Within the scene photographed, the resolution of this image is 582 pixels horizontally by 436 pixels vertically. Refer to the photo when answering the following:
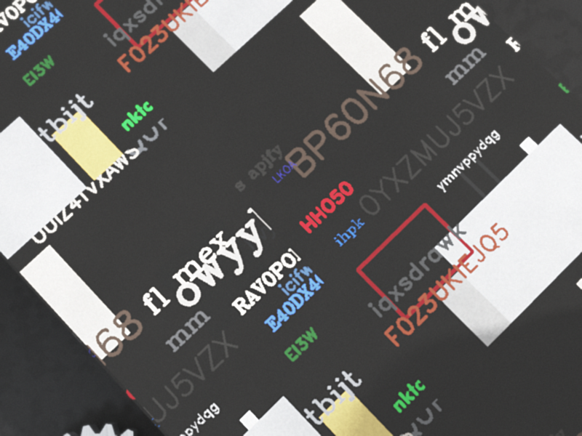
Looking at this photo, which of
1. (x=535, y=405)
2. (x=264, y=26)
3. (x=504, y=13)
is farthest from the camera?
(x=504, y=13)

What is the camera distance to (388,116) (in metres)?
0.258

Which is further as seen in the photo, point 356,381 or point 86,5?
point 86,5

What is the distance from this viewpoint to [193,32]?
26.4 cm

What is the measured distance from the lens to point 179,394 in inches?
9.62

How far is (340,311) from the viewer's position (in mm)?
248

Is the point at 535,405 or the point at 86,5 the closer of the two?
the point at 535,405

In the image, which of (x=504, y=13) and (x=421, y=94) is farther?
(x=504, y=13)

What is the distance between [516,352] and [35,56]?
0.173m

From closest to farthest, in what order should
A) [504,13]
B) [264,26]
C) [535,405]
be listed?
[535,405] → [264,26] → [504,13]

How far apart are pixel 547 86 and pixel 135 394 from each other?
0.156 m

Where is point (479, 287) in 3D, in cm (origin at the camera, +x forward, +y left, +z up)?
(24.9, -5.6, -2.1)

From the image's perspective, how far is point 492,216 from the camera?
9.95 inches

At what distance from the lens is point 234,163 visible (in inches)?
10.09

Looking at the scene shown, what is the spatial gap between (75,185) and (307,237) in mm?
73

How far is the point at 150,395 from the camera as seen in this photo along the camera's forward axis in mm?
244

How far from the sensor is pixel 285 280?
25.0cm

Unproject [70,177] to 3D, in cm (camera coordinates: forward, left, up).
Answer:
(25.6, 6.7, 1.2)

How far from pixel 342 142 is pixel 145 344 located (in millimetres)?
85

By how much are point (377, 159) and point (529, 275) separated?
2.25 inches

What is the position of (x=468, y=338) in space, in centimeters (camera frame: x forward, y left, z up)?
(24.6, -5.2, -3.5)

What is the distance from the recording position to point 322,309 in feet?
0.814

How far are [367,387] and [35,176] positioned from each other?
11.9 centimetres
